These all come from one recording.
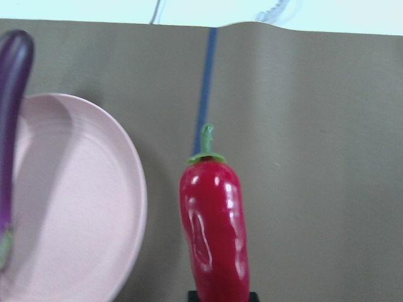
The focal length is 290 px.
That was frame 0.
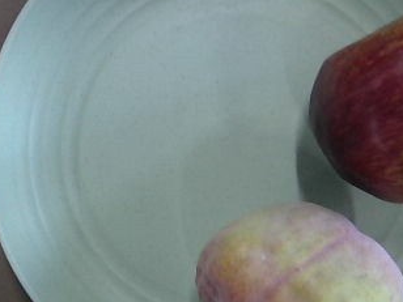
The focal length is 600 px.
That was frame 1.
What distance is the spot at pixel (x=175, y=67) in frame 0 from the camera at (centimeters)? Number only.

33.4

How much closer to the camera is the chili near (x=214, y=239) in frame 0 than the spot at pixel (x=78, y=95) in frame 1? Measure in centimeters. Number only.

15.5

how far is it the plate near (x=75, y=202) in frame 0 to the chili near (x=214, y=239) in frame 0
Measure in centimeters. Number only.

20.4

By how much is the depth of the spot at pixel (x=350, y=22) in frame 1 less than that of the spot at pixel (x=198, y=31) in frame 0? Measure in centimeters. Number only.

5.1

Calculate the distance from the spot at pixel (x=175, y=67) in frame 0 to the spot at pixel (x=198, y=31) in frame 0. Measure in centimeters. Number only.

5.6

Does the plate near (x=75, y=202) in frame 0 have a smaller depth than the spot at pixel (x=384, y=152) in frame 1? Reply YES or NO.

NO

